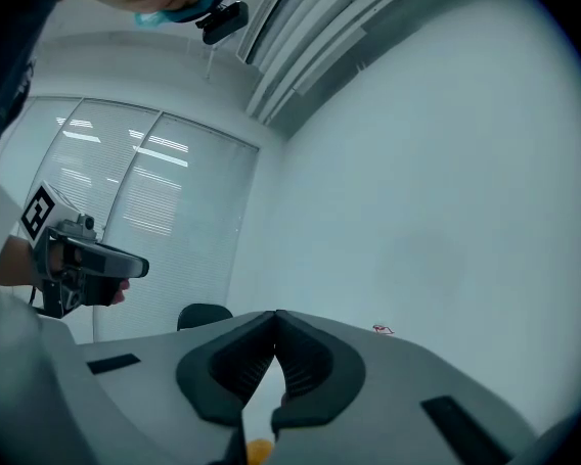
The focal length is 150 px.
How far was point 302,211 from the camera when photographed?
3.597 ft

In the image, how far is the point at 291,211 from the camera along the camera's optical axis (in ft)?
4.069

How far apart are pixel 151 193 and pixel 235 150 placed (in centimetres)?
95.0

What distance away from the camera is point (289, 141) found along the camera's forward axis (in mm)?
1789

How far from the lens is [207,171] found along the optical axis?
1314 mm

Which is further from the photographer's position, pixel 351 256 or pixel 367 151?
pixel 367 151

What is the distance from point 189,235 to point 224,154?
0.902 metres

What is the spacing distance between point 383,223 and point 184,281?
1416mm

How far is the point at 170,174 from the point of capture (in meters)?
1.121

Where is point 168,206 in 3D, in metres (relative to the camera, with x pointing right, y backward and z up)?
(-1.043, -1.091, 0.225)

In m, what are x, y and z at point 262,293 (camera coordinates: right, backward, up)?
(-0.233, -1.229, -0.518)

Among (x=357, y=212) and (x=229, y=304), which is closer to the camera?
(x=357, y=212)

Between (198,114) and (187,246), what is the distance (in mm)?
1445

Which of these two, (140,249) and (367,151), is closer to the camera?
(367,151)

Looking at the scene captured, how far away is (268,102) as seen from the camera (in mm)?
1429

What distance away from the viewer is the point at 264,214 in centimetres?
155.9

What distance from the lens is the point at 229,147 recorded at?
147.1 centimetres
